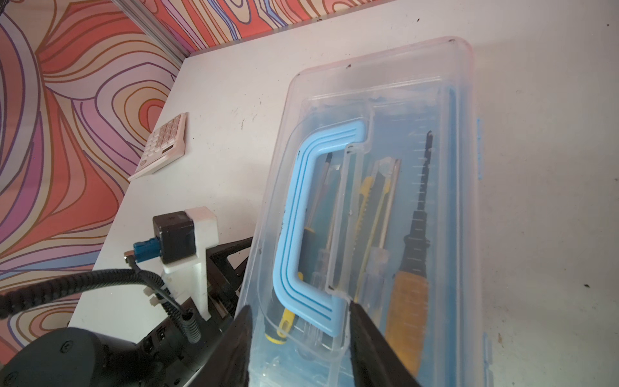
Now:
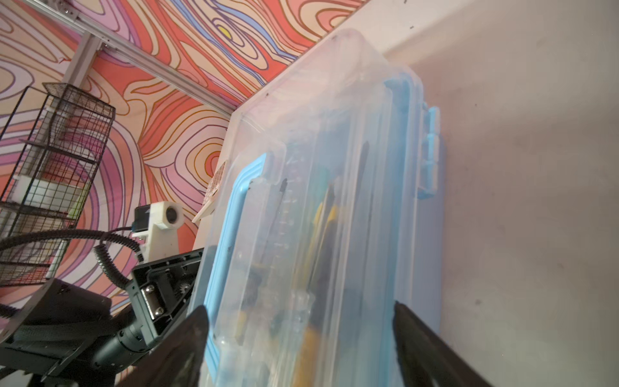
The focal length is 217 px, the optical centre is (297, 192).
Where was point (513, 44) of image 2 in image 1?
[501, 87]
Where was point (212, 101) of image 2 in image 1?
[158, 34]
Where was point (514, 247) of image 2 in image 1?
[497, 221]
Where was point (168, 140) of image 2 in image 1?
[88, 64]
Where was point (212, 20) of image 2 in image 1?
out of view
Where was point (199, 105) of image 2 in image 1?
[138, 32]
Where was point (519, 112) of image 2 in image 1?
[503, 134]
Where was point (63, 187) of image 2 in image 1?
out of view
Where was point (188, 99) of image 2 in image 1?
[124, 19]
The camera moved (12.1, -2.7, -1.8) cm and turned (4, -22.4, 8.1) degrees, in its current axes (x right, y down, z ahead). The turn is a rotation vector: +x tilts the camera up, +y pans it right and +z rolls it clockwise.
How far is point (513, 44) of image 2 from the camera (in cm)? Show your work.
Same point in image 1: (501, 87)
Lens distortion: small, but non-square pixels can throw off triangulation
Depth by eye ≈ 16.4 cm
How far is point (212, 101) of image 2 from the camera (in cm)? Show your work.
Same point in image 1: (158, 34)
Lens distortion: small, but non-square pixels can throw off triangulation
Depth by eye ≈ 73.4 cm
